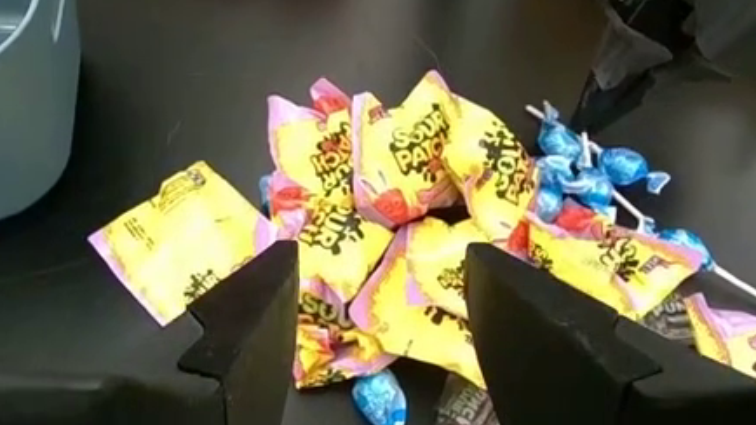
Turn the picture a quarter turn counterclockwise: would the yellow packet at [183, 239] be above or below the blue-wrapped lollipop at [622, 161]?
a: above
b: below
b
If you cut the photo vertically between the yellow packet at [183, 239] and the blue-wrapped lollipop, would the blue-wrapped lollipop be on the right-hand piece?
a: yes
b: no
a
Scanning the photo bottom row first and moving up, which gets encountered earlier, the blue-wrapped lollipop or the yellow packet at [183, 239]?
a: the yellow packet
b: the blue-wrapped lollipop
a
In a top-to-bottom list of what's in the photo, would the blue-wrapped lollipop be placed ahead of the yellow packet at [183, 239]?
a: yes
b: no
a
